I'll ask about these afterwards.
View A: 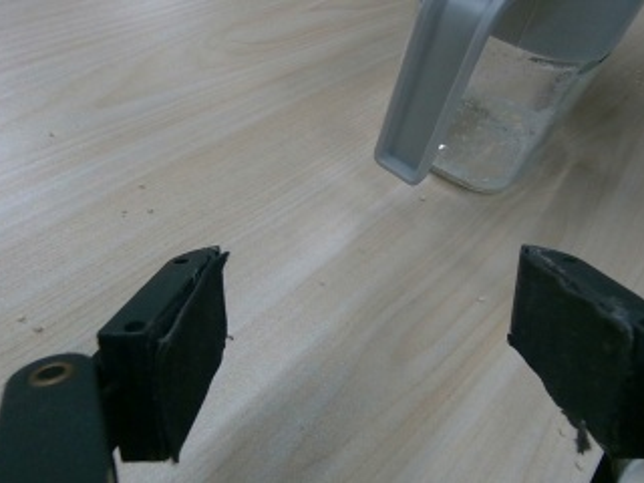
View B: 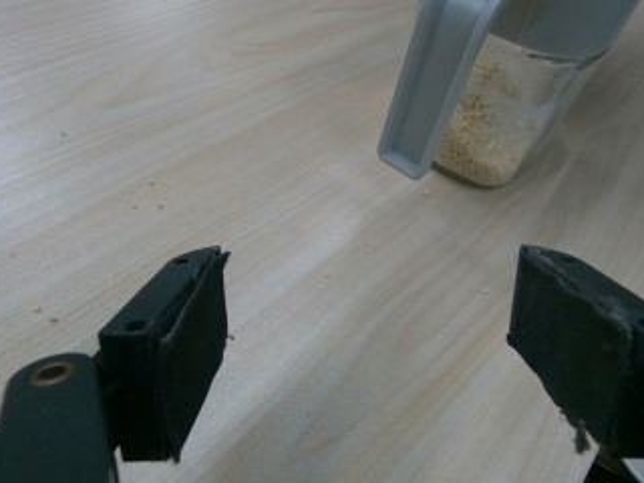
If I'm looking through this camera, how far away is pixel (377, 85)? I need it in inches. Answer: 9.7 in
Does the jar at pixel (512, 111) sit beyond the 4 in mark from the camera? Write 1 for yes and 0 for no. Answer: 1
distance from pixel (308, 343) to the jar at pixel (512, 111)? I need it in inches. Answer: 4.7 in
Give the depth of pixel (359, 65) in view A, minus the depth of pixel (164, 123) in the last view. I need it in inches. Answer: 1.9 in
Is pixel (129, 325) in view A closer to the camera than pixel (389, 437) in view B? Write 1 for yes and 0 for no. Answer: 1
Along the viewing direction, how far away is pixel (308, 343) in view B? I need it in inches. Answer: 5.7 in
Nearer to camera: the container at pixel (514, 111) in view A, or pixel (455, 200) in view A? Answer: the container at pixel (514, 111) in view A
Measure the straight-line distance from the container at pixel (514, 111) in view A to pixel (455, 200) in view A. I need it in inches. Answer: 1.8 in
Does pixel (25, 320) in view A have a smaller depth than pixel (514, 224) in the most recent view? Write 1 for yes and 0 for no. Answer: 1
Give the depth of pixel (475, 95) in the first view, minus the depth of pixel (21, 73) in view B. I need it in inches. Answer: -1.9 in
